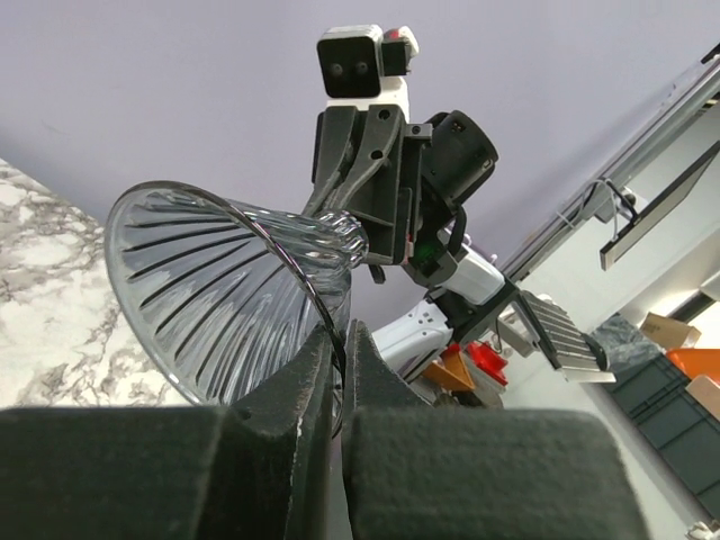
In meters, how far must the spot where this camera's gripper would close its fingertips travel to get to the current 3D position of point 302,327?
0.043

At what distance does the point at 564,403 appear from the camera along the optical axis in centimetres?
266.8

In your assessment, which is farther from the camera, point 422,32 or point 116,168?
point 116,168

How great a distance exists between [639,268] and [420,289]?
2.594 m

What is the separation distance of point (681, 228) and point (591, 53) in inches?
104.52

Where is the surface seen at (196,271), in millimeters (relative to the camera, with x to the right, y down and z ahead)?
(-71, -2, 186)

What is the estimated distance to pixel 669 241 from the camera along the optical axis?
9.133 feet

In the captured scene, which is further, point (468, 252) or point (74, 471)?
point (468, 252)

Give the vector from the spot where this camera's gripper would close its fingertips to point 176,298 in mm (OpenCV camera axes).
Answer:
(-73, -9, 38)

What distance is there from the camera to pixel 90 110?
0.706 meters

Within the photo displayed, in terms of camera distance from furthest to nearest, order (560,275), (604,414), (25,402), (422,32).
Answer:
(560,275)
(604,414)
(422,32)
(25,402)

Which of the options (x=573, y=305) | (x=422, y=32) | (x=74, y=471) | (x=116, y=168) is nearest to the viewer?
(x=74, y=471)

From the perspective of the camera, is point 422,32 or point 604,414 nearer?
point 422,32

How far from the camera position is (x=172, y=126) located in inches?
28.41

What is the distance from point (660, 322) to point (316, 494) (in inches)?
121.24

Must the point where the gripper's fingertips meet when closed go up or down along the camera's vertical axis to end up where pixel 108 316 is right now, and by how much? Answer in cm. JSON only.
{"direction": "down", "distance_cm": 3.8}

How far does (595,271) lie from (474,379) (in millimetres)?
2158

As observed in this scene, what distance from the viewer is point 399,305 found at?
35.32 inches

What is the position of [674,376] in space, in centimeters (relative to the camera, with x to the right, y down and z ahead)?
(157.0, 50.9, 220.3)

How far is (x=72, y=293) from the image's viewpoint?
1.953ft

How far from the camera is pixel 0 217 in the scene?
60.6 centimetres

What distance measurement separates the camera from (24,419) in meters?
0.033

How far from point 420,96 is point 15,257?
62.4 centimetres

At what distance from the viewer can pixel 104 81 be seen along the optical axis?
0.688 m

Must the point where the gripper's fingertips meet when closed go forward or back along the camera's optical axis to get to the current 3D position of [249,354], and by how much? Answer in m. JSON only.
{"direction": "forward", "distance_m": 0.043}

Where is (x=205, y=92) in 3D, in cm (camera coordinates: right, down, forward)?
(-25.4, -29.3, 70.2)

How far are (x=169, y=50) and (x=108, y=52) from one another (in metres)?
0.093
